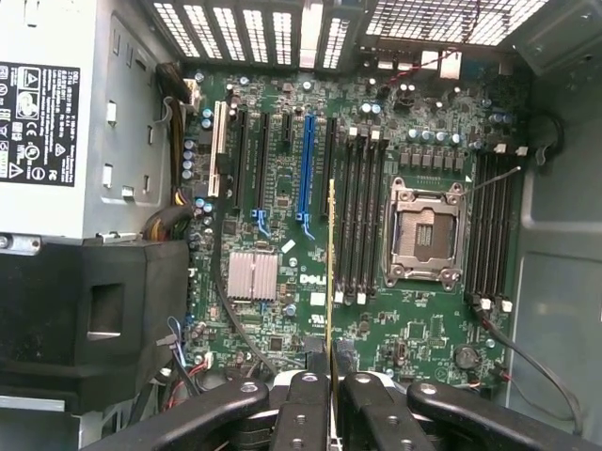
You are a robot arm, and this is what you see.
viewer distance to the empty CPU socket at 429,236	346 mm
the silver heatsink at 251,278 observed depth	338 mm
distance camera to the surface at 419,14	271 mm
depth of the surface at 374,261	345 mm
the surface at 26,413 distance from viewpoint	217 mm
